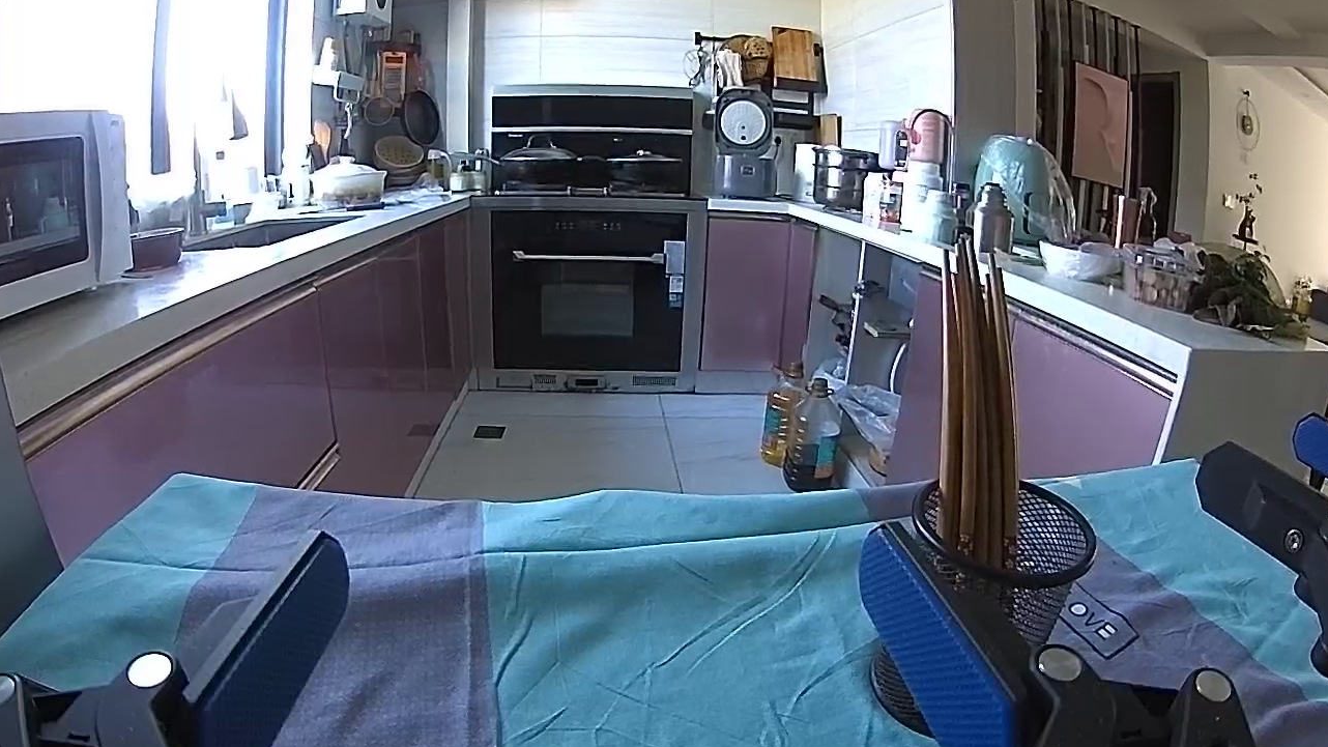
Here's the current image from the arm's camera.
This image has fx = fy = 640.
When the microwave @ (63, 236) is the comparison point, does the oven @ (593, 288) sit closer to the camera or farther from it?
farther
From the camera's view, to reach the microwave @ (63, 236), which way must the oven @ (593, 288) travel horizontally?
left
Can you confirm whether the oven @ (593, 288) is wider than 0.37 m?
yes
